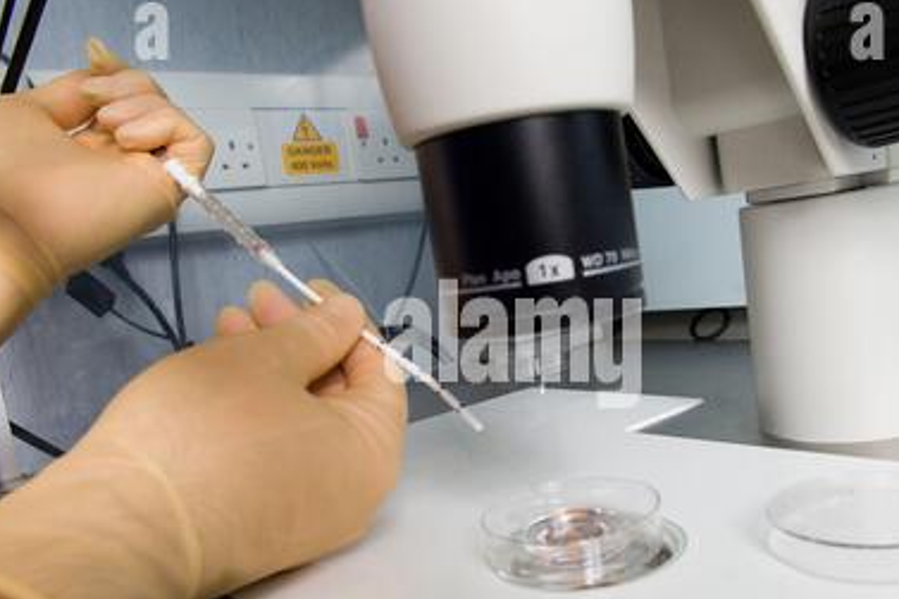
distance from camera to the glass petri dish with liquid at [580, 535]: 44.2 centimeters.
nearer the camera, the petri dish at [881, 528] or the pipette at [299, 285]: The petri dish.
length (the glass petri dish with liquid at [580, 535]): 8.1 centimeters.
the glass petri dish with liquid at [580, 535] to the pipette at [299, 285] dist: 19.8 centimeters.
